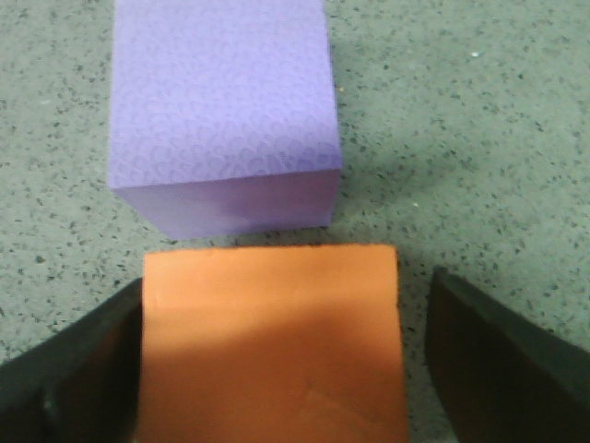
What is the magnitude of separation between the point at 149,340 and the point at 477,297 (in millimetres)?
68

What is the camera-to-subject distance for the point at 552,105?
0.608 ft

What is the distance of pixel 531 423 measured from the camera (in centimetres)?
7.2

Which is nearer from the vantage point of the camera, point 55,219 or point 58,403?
point 58,403

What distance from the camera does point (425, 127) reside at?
0.183m

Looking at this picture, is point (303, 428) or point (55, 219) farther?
point (55, 219)

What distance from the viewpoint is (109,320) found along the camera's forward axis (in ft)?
0.281

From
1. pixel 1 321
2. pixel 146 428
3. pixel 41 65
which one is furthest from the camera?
pixel 41 65

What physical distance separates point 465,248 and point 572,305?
0.040 meters

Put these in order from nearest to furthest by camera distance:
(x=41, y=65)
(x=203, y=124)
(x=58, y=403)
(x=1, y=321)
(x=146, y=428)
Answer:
(x=58, y=403) → (x=146, y=428) → (x=203, y=124) → (x=1, y=321) → (x=41, y=65)

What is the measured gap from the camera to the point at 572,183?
0.573 feet

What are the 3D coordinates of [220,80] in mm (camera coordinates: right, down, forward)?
(-21, -33, 124)

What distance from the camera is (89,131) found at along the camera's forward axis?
187 millimetres

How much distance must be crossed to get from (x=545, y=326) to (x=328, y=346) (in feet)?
0.340

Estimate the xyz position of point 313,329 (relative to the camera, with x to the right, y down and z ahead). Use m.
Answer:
(0.004, 0.027, 0.096)

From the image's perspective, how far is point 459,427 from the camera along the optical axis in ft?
0.310

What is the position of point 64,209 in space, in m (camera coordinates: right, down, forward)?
(-0.090, 0.003, 0.176)

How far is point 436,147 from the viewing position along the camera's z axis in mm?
181

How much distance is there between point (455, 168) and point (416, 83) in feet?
0.132

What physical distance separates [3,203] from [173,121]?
10.2cm

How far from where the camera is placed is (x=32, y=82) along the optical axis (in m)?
0.195

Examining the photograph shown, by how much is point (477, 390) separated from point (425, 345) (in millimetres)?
24

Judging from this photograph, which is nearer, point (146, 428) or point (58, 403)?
point (58, 403)
